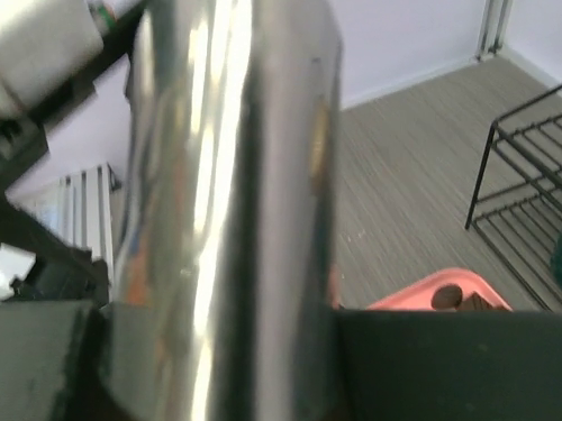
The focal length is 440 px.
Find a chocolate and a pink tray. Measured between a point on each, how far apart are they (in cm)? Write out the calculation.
Chocolate: pixel (449, 296), depth ≈ 46.9 cm
Pink tray: pixel (414, 299), depth ≈ 48.8 cm
Offset across the image ≈ 3.1 cm
Depth offset = 48.8 - 46.9 = 1.9 cm
Distance = √(offset across the image² + depth offset²) = √(3.1² + 1.9²) = 3.6 cm
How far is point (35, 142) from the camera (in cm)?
21.8
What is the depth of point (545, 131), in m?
0.604
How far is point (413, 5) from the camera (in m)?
0.709
